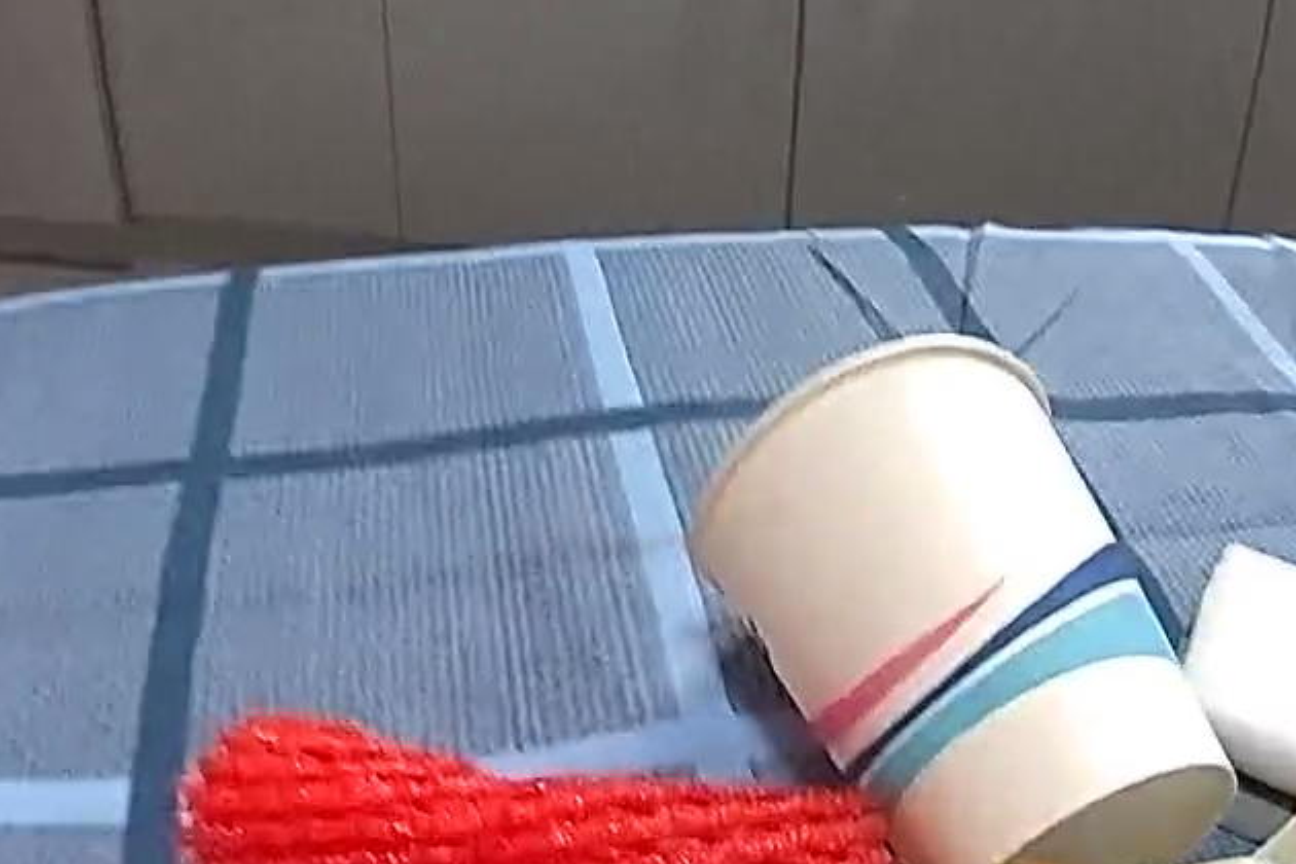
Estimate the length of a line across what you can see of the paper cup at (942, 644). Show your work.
Physical span ≈ 5.9 cm
Endpoints: (806, 722), (1123, 543)
Apparent span = √((1123 − 806)² + (722 − 543)²) = 364 px
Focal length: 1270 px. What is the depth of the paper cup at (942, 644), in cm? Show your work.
Distance = focal length × physical span / apparent span = 1270 × 5.9 / 364 = 20.6 cm
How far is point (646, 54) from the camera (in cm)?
115.3
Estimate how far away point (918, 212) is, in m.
1.173
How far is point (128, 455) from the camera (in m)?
0.307
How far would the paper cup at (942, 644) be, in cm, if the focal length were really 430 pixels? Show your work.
Distance = focal length × physical span / apparent span = 430 × 5.9 / 364 = 7.0 cm
